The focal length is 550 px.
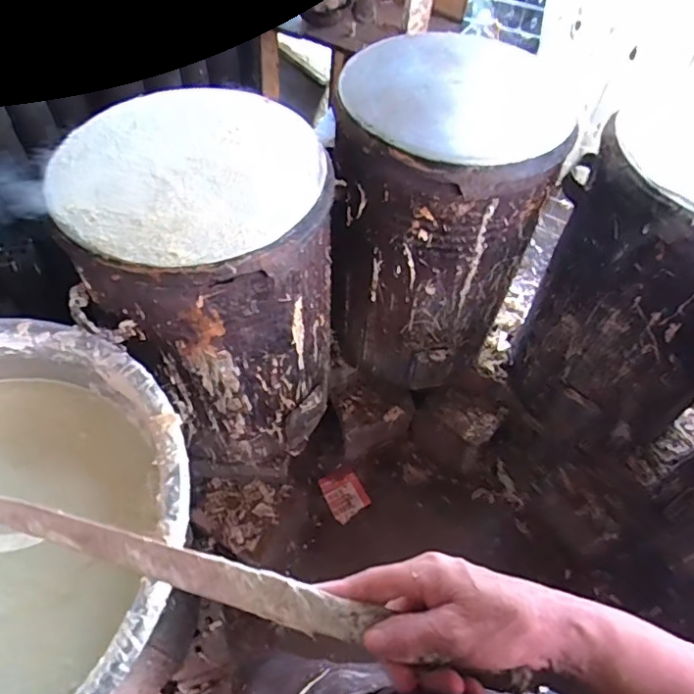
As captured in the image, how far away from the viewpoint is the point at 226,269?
0.679m

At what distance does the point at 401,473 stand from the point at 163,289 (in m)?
0.943

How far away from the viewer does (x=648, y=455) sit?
1143 millimetres

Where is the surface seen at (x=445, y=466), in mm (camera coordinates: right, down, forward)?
(257, 311, 1428)

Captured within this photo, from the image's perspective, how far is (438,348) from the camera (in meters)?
1.122

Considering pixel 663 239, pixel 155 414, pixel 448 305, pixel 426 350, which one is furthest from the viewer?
pixel 426 350

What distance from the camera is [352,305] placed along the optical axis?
1134mm

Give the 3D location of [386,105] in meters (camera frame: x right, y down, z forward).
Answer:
(0.062, -0.377, 0.854)

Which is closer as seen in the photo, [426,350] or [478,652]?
[478,652]

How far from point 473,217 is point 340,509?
84.1 cm

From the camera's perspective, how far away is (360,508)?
4.541 feet

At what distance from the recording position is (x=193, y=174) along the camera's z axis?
28.88 inches

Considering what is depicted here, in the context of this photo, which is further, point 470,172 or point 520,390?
point 520,390

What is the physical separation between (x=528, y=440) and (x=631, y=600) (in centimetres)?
41.0

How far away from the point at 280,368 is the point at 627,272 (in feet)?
1.868

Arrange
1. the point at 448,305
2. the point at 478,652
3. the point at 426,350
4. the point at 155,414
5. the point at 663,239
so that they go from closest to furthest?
the point at 478,652 → the point at 155,414 → the point at 663,239 → the point at 448,305 → the point at 426,350

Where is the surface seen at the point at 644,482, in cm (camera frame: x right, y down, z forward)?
(62.6, 28.6, 115.2)

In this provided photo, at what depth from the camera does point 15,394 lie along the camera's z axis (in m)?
0.797

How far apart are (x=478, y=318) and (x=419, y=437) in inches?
18.17

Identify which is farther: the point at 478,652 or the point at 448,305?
the point at 448,305

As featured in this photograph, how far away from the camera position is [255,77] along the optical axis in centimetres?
143.2

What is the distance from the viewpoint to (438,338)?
3.597 feet

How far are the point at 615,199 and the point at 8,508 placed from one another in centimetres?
83.7
